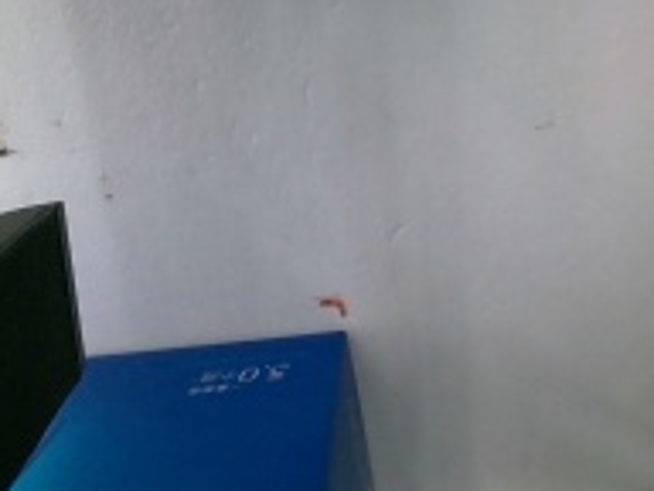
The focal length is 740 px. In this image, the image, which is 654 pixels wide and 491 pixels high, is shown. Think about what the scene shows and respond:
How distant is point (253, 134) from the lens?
26.3cm

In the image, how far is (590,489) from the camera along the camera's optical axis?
0.983 feet

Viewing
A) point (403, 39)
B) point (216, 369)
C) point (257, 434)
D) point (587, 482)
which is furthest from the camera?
point (587, 482)

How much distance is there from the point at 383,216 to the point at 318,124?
0.04 meters

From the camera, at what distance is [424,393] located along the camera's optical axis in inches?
11.46

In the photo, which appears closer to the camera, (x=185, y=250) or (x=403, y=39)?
(x=403, y=39)

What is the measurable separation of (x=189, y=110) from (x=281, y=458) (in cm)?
12.3

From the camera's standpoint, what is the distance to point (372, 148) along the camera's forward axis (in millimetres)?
261

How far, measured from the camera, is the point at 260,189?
0.883 ft

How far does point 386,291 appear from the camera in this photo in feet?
0.91

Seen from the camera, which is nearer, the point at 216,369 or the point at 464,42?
the point at 464,42

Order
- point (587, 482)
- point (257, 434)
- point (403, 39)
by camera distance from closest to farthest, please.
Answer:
point (257, 434) < point (403, 39) < point (587, 482)

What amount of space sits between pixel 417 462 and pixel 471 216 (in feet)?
0.35

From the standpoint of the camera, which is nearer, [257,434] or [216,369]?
[257,434]

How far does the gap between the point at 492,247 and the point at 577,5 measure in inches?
3.49

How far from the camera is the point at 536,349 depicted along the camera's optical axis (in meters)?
0.28

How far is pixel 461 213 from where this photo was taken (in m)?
0.27

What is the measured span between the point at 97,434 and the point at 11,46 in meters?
0.14

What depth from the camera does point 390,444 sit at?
0.30 meters

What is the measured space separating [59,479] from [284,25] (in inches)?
6.25

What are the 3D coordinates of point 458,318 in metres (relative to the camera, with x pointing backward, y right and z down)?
(-0.279, 0.050, 0.027)

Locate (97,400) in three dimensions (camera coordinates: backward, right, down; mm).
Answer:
(-263, -80, 54)

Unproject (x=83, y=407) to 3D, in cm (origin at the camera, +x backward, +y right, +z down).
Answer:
(-26.0, -8.3, 5.5)
